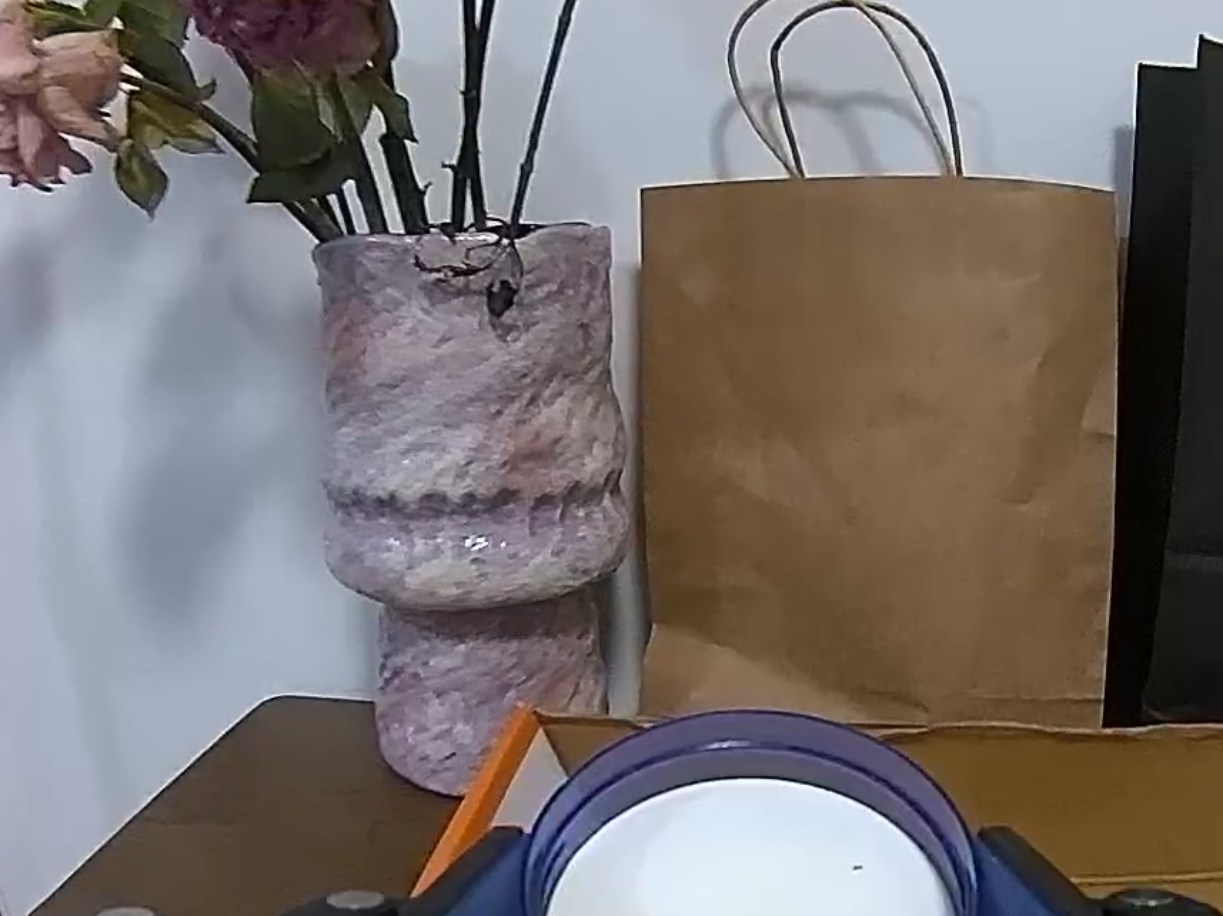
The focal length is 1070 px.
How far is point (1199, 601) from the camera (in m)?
0.384
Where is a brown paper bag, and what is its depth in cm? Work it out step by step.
Pixel: (875, 367)
Edges: (639, 349), (1114, 358)
Size in the image = √((1114 - 639)² + (358 - 349)²) = 475 px
Actual size ≈ 20.2 cm
Depth = focal length × actual size / size in the image = 1070 × 20.2 / 475 = 45.5 cm
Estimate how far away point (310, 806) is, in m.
0.430
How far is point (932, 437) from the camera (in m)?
0.420
